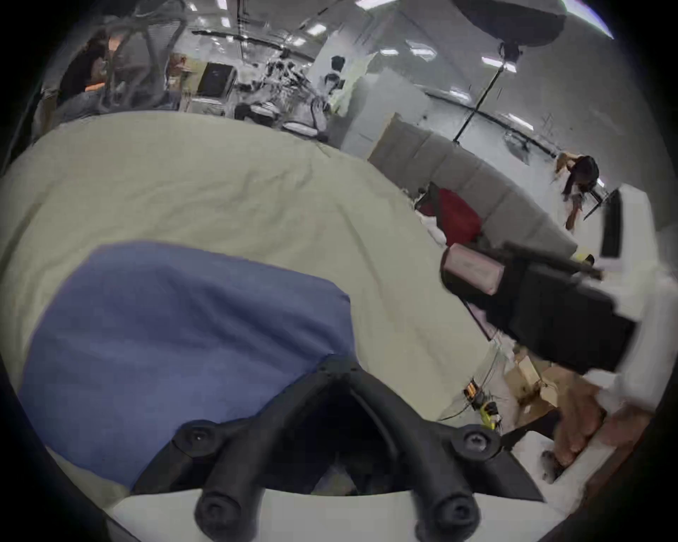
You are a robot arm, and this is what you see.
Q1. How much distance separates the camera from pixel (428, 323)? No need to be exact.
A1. about 279 mm

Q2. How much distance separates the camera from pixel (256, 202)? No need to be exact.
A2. about 281 mm

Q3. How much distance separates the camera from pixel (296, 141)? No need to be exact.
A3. about 730 mm

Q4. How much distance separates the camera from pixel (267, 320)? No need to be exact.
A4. about 123 mm

